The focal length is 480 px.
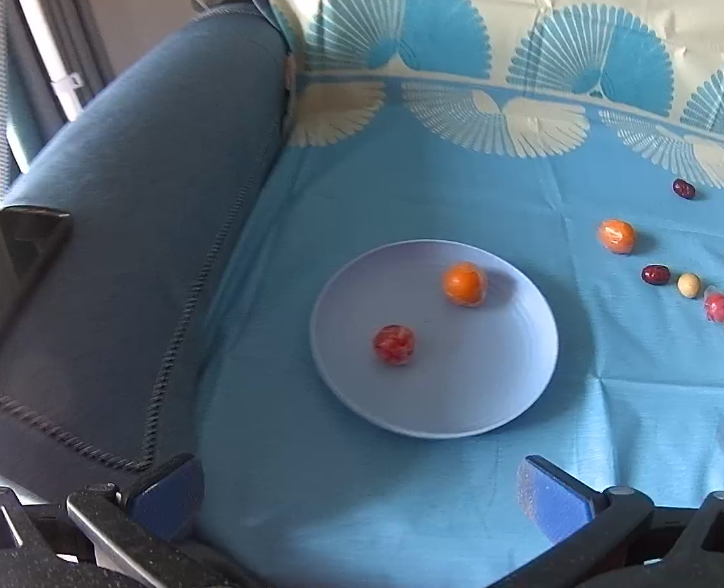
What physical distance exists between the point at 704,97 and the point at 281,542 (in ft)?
2.72

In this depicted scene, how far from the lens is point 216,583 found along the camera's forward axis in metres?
0.06

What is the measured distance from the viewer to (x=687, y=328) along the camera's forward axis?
1.279 ft

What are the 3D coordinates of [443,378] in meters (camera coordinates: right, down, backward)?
(0.063, 0.065, -0.366)

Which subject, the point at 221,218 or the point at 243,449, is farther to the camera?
the point at 221,218

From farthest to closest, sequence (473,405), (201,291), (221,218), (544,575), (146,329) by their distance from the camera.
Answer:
(221,218) → (201,291) → (473,405) → (146,329) → (544,575)

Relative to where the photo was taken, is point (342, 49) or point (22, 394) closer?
point (22, 394)

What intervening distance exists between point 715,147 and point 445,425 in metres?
0.66

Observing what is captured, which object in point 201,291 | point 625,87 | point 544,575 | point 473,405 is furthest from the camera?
point 625,87

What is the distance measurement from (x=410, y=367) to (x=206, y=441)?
0.550ft

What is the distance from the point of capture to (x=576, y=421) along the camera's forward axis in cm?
33.6

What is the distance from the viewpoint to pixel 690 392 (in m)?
0.34

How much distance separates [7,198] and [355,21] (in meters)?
0.50

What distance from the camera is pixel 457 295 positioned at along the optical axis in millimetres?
400

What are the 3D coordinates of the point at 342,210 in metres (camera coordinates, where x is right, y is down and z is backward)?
(-0.021, -0.090, -0.515)

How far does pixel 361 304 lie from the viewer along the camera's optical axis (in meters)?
0.41

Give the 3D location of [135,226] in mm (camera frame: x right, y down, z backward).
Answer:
(-167, -53, -328)

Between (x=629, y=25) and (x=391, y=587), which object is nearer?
(x=391, y=587)

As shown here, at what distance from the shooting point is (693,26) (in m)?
0.52

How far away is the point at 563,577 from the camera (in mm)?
61

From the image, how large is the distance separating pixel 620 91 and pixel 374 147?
1.305 feet

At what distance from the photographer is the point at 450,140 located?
60.0 cm

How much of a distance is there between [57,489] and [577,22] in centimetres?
77.5
